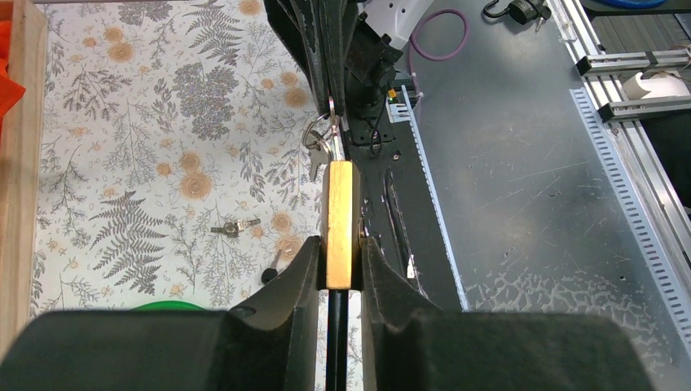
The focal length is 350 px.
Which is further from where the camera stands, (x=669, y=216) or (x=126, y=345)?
(x=669, y=216)

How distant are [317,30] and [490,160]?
20.80 inches

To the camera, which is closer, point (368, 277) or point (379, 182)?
point (368, 277)

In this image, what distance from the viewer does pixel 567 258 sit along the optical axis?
56.7 centimetres

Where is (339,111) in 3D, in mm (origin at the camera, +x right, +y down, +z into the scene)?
(-4, -41, 163)

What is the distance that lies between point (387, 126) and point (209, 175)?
11.79 inches

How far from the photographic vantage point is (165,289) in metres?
0.473

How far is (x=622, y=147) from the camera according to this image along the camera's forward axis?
2.166 ft

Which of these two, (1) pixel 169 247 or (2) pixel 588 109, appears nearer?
(1) pixel 169 247

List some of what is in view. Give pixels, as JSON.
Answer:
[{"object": "key ring", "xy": [318, 151]}]

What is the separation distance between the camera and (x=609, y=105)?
25.87 inches

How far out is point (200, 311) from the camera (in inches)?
1.35

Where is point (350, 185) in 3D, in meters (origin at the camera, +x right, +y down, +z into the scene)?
(0.001, -0.005, 0.123)

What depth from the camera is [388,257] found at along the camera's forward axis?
0.529m

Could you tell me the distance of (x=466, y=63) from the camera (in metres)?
0.675

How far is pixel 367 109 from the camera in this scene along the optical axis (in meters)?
0.593

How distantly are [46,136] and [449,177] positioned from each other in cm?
62.8

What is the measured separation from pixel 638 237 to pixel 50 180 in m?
0.943
